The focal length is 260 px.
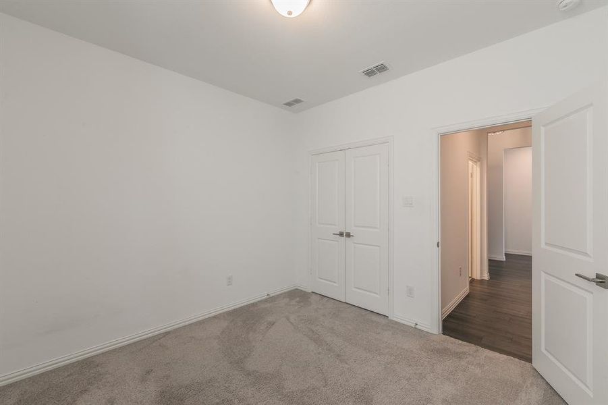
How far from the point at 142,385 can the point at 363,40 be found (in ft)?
11.5

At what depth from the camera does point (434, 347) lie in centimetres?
252

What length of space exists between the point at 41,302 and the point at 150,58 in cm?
253

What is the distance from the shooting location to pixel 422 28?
2.25 metres

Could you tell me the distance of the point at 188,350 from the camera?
2.51 meters

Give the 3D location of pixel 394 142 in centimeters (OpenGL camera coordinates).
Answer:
(111, 74, -319)

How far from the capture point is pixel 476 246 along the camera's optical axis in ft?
15.4

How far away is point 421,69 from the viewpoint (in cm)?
295

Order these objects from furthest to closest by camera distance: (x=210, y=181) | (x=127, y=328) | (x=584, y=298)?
(x=210, y=181) → (x=127, y=328) → (x=584, y=298)

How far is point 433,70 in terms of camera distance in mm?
2861

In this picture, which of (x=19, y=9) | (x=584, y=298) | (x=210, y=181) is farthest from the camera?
(x=210, y=181)

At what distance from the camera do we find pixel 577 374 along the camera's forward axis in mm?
1715

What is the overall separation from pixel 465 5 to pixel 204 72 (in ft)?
8.67

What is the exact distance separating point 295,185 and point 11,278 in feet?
11.0

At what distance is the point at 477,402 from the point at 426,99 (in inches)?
110

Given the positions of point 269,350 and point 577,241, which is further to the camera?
point 269,350

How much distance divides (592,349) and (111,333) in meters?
3.85

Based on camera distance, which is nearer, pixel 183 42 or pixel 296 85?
pixel 183 42

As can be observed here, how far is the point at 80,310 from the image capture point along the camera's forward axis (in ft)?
7.91

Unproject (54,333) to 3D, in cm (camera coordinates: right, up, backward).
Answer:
(-220, -116, -228)

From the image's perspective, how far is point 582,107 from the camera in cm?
173

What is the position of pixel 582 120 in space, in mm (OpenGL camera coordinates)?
(1857, 546, -1726)

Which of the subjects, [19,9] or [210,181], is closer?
[19,9]
